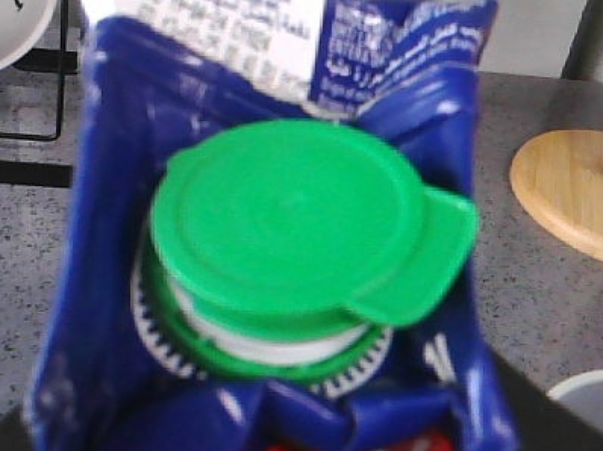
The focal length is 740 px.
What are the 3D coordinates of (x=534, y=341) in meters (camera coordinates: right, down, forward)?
(0.105, 0.052, 0.346)

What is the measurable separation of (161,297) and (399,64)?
0.131 ft

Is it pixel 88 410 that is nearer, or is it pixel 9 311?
pixel 88 410

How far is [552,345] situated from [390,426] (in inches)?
11.37

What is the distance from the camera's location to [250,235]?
7.5 centimetres

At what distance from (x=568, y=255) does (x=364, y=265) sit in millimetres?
353

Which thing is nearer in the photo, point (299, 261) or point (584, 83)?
point (299, 261)

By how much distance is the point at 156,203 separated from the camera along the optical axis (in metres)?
0.076

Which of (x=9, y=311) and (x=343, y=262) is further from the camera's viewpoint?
(x=9, y=311)

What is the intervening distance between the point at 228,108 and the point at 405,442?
4.2cm

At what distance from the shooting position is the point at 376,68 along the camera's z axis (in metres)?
0.091

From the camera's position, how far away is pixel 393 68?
0.090m

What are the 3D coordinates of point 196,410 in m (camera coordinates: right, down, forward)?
(-0.010, 0.018, 0.074)

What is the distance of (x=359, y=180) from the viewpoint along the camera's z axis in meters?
0.079

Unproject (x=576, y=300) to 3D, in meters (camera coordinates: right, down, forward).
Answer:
(0.134, 0.036, 0.370)

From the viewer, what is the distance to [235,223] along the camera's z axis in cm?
7.6

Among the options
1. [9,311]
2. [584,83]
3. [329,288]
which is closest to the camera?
[329,288]

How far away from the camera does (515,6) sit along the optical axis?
1.753 feet

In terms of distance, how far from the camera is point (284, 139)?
0.082 metres

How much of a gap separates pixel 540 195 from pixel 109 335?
0.378 metres

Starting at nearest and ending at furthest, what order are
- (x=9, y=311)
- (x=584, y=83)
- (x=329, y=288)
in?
(x=329, y=288), (x=9, y=311), (x=584, y=83)

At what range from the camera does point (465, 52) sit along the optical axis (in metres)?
0.085

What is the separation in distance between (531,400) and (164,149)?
0.050 meters
